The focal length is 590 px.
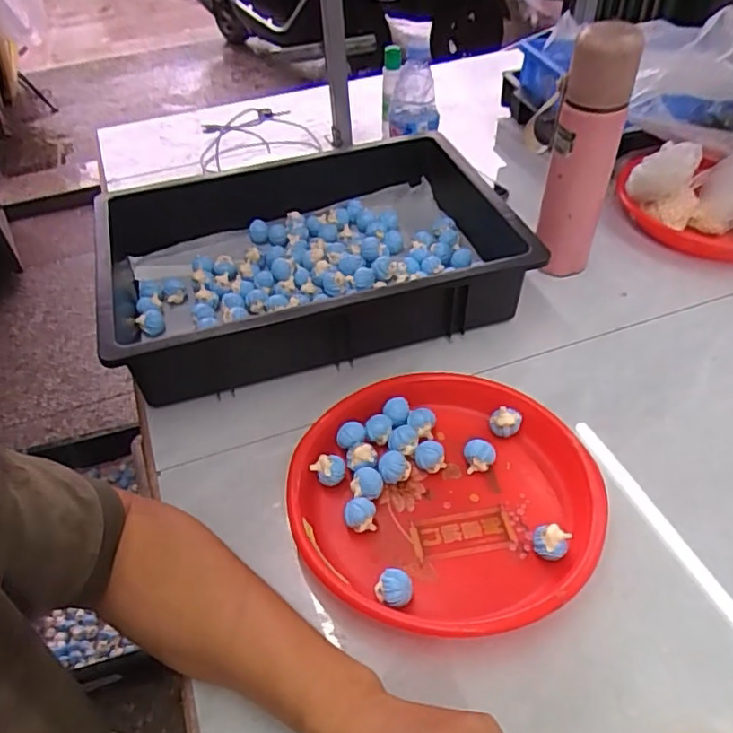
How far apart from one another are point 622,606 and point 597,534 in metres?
0.055

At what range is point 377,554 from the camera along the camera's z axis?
1.566 ft

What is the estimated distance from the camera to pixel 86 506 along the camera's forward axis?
1.273 ft

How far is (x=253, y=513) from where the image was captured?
0.505 metres

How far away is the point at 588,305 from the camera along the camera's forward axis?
0.684 metres

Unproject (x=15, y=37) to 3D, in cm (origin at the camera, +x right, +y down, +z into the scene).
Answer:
(-132.4, -123.2, 231.4)

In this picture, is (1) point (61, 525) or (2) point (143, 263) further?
(2) point (143, 263)

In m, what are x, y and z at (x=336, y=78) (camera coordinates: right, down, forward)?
(-0.048, -0.455, 0.981)

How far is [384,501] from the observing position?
51.3 centimetres

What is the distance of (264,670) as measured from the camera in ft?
1.158

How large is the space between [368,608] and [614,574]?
0.195 meters

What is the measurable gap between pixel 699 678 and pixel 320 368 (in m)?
0.424

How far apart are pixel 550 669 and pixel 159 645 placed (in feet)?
0.901

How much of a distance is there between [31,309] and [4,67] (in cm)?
112.9

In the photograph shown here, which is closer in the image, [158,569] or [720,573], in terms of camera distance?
[158,569]

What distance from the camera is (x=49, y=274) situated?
198.0cm

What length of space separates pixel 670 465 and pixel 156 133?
3.004 ft

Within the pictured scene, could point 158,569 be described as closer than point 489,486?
Yes

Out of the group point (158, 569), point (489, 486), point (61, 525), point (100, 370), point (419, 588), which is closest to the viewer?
point (61, 525)

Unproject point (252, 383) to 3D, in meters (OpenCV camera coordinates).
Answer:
(-0.121, 0.019, 0.622)

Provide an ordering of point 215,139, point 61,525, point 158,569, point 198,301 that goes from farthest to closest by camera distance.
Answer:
1. point 215,139
2. point 198,301
3. point 158,569
4. point 61,525

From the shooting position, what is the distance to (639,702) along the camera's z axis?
393 millimetres

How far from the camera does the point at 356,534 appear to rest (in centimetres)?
48.5
